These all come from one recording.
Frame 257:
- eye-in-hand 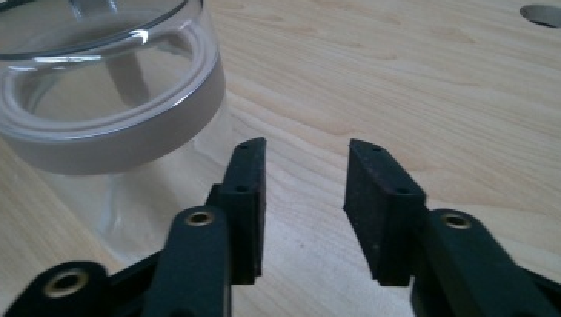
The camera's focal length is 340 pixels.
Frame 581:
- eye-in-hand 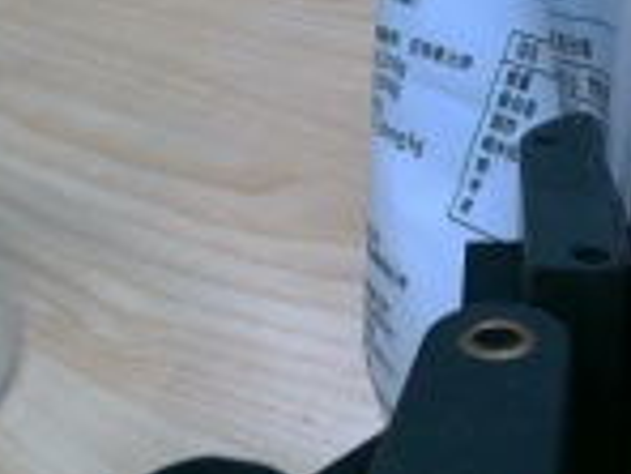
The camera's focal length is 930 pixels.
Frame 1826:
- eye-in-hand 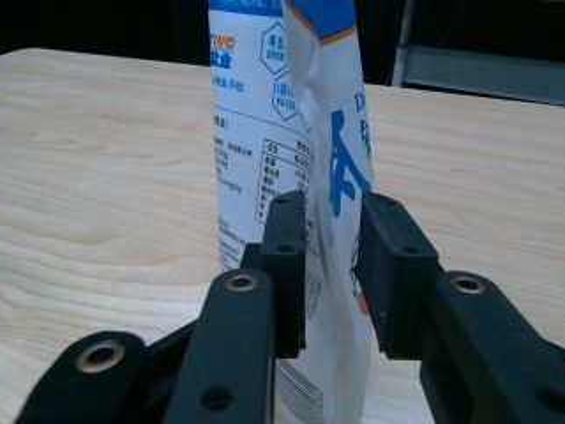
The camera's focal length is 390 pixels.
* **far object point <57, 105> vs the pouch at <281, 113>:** point <57, 105>
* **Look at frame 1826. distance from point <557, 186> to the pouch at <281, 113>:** 0.28 metres
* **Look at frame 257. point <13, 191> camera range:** 0.19 metres
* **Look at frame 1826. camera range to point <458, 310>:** 0.06 metres
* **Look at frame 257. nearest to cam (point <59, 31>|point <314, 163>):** point <59, 31>
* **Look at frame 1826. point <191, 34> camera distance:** 1.42 metres
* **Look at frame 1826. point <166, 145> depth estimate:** 0.36 metres
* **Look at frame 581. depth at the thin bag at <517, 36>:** 0.13 metres
